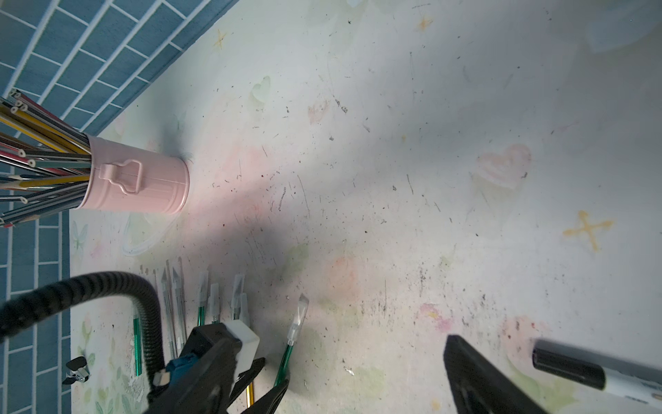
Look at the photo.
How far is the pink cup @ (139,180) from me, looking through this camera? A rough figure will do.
about 32cm
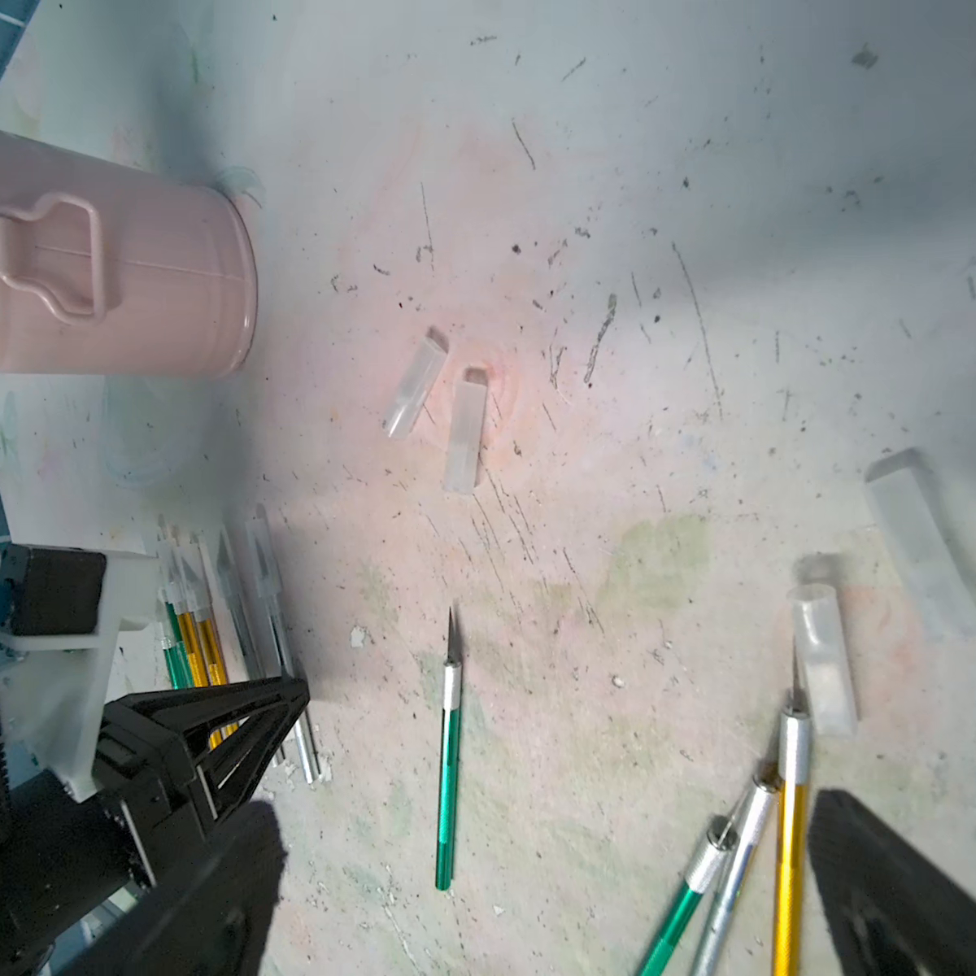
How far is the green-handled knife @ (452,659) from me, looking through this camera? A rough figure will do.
about 24cm
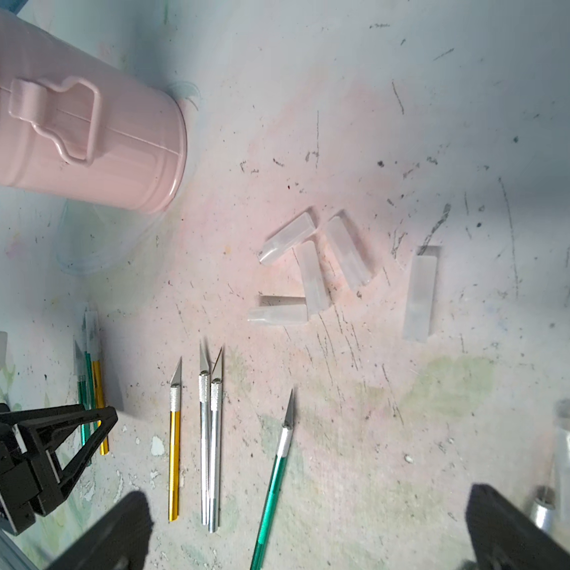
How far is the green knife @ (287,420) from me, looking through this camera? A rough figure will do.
about 22cm
